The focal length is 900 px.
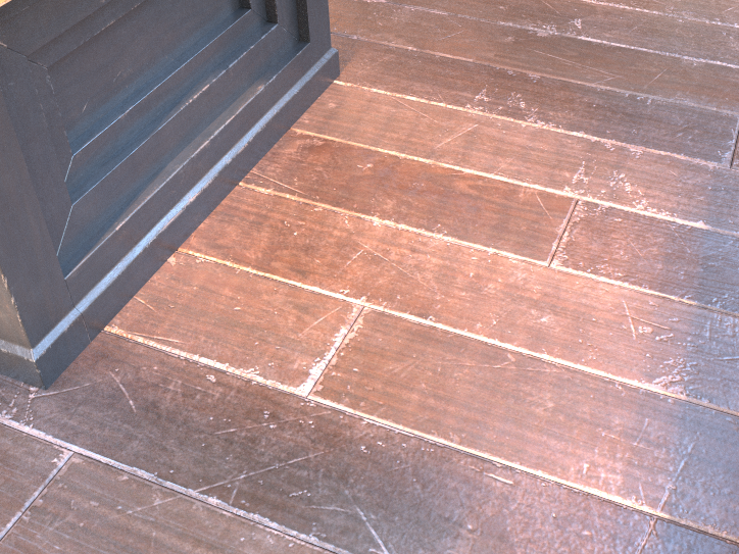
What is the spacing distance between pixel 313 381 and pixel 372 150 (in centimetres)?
94

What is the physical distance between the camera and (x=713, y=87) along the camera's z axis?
306 cm

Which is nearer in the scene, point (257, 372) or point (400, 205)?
point (257, 372)

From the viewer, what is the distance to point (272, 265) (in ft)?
8.12

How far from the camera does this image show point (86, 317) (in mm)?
2251

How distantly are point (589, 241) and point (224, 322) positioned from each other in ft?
3.34

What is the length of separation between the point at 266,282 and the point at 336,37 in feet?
4.45

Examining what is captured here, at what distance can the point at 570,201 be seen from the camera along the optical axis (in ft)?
8.62

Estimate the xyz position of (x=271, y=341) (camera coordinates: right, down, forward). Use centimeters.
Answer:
(-24, 16, 227)

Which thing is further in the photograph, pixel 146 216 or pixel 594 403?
pixel 146 216

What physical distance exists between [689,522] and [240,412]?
1.00m

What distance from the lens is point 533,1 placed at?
11.7 feet

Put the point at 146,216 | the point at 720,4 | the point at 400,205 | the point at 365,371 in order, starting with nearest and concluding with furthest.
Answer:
the point at 365,371
the point at 146,216
the point at 400,205
the point at 720,4

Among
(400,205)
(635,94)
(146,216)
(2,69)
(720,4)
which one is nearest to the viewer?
(2,69)

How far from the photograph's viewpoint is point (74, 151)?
2.19 meters

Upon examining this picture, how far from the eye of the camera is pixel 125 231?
2.32 metres

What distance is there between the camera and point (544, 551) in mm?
1832

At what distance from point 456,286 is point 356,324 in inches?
11.5

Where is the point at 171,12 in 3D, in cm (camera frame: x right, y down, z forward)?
(-54, -72, 243)

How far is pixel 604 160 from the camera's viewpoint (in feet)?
9.08

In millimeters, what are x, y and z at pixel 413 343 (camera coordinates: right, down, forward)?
(110, 162, 2249)

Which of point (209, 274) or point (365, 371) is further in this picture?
point (209, 274)

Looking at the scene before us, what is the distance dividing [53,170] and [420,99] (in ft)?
4.52
